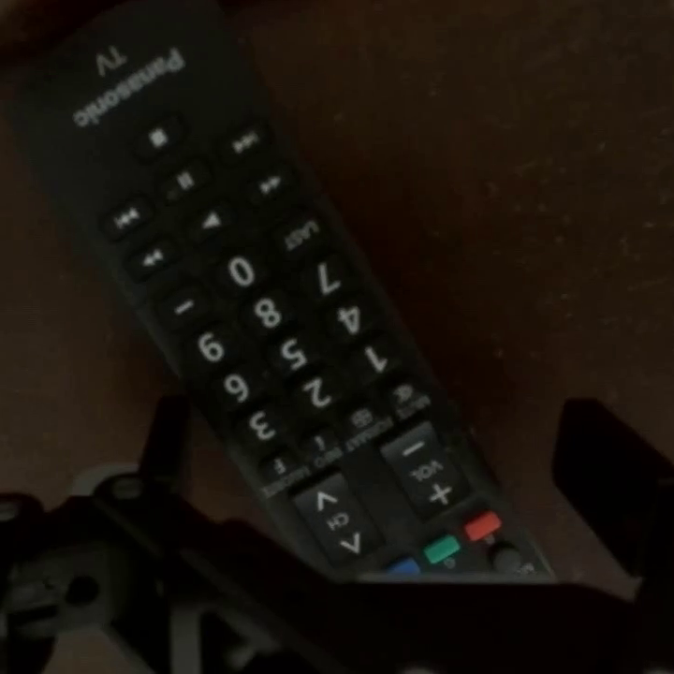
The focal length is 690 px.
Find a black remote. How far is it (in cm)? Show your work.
Location: (173, 171)
Endpoints: (183, 377), (368, 268)
Span in the image = √((368 - 183)² + (377 - 268)²) = 215 px
True span ≈ 4.7 cm
Distance = focal length × true span / span in the image = 690 × 4.7 / 215 = 15.1 cm
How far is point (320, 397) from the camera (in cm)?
15.1
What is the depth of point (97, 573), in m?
0.12
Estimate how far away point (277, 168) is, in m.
0.14
